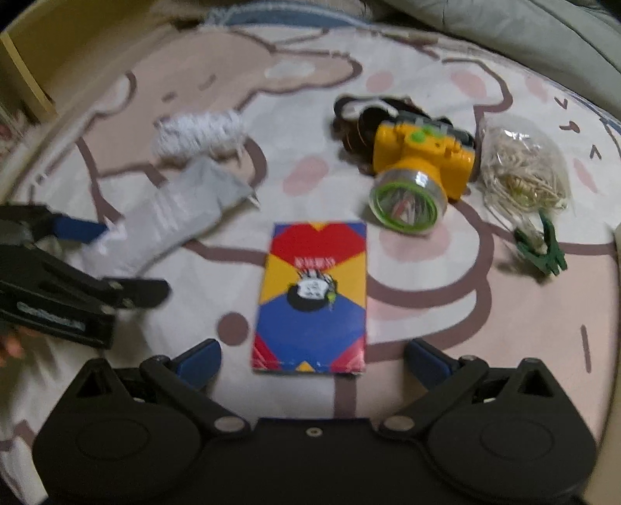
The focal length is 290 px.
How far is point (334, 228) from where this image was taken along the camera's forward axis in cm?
17.4

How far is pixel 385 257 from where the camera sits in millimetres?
179

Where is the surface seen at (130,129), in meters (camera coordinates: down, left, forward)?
(-0.169, 0.225, 0.265)

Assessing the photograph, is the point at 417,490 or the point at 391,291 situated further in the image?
the point at 391,291

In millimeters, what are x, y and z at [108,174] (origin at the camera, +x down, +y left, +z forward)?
(-99, 217, 231)

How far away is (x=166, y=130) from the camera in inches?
8.13

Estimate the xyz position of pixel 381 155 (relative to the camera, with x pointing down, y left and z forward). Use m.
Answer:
(-0.082, -0.046, 0.193)

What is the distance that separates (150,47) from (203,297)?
2.030 ft

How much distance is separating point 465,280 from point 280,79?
0.978 feet

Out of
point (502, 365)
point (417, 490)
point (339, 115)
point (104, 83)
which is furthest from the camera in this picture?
point (104, 83)

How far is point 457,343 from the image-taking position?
0.487ft

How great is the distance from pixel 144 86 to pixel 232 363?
40.6 centimetres

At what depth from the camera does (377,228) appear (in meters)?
0.191

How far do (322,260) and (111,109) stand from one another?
0.380 m

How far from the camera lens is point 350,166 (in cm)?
21.9

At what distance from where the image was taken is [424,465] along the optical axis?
1.70 inches

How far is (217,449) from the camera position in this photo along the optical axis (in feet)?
0.155

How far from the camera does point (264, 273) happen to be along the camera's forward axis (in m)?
0.179

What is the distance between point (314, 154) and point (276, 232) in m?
0.094

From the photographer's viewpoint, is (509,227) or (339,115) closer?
(509,227)

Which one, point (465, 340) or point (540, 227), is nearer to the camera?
point (465, 340)

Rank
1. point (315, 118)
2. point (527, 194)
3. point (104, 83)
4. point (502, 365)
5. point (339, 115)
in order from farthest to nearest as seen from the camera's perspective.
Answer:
point (104, 83) → point (315, 118) → point (339, 115) → point (527, 194) → point (502, 365)

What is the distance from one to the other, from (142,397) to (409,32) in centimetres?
45.2
